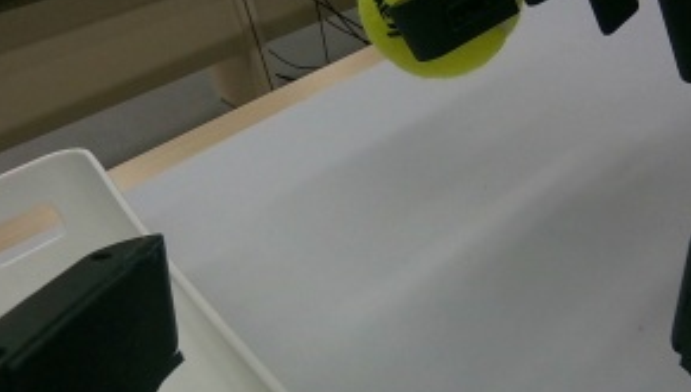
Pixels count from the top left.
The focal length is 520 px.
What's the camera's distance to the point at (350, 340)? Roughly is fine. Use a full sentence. Along the camera's viewing axis, the point at (350, 340) is 26 centimetres out.
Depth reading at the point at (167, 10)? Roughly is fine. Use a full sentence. The point at (167, 10) appears at a camera distance of 134 centimetres.
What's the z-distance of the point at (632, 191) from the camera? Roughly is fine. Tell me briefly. The point at (632, 191) sits 31 centimetres from the camera.
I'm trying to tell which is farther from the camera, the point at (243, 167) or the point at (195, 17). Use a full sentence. Between the point at (195, 17) and the point at (243, 167), the one that lies farther from the camera is the point at (195, 17).
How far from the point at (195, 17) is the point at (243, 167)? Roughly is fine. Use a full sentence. Taking depth into account, the point at (243, 167) and the point at (195, 17) are 108 centimetres apart.
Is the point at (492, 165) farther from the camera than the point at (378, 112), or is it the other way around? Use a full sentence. Of the pair the point at (492, 165) and the point at (378, 112), the one farther out is the point at (378, 112).
